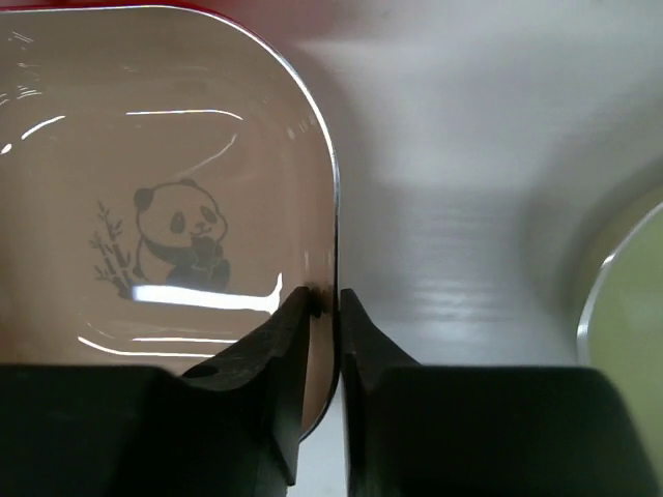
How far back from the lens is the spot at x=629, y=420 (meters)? Depth: 0.031 meters.
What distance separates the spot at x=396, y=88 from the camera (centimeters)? I'd estimate 13.3 centimeters.
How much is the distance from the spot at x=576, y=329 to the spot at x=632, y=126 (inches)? About 2.9 inches apart.
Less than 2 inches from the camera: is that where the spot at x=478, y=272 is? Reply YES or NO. NO.
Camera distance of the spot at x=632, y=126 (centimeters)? About 13.2 centimeters from the camera.
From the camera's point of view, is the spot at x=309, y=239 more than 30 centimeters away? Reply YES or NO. NO.
